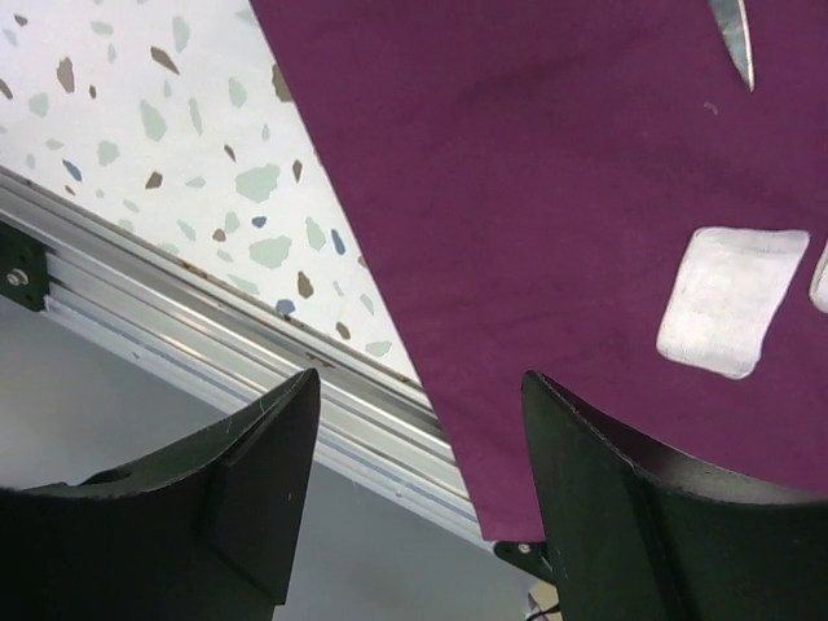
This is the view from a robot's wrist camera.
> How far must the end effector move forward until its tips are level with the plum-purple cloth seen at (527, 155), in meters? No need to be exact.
0.13
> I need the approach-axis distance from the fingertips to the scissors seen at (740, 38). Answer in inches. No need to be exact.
5
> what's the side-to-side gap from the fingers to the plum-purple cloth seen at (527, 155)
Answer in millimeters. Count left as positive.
-49
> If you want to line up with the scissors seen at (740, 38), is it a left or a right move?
right
